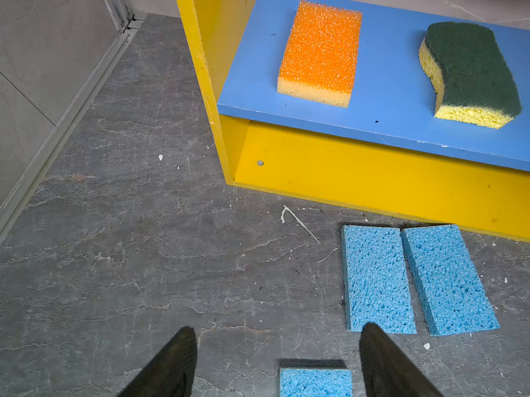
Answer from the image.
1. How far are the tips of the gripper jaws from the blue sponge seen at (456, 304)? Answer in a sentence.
The blue sponge seen at (456, 304) is 28.9 cm away.
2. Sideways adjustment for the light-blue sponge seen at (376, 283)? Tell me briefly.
12.1 cm right, roughly.
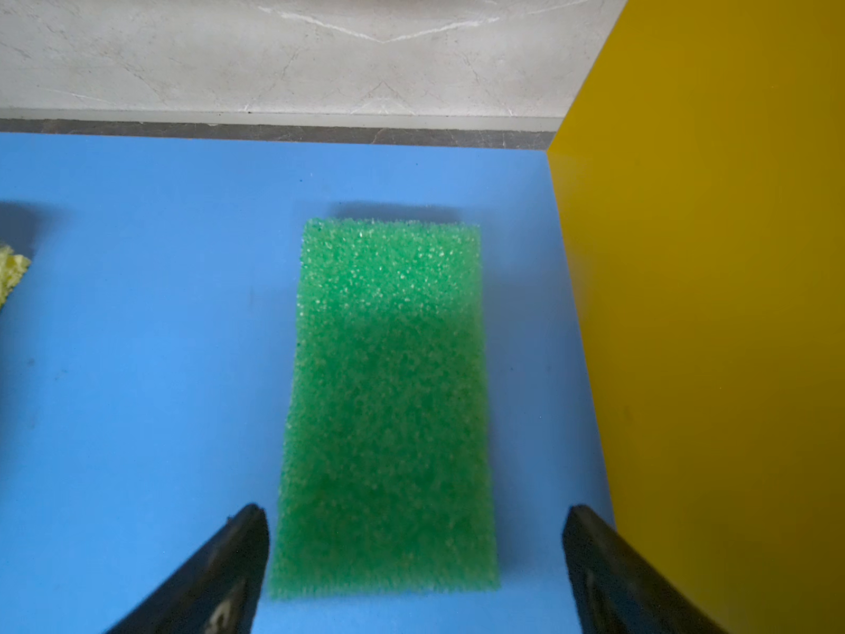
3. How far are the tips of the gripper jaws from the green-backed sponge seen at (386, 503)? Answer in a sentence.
The green-backed sponge seen at (386, 503) is 1.7 cm away.
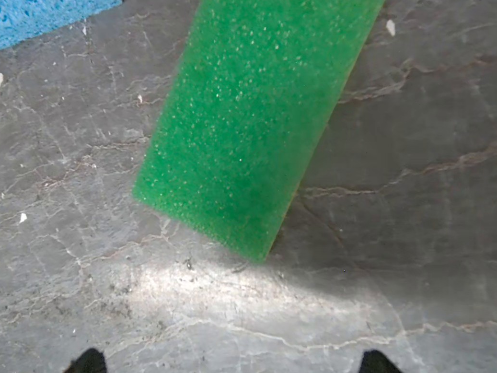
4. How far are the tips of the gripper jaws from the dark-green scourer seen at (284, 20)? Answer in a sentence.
The dark-green scourer is 11.9 cm away.
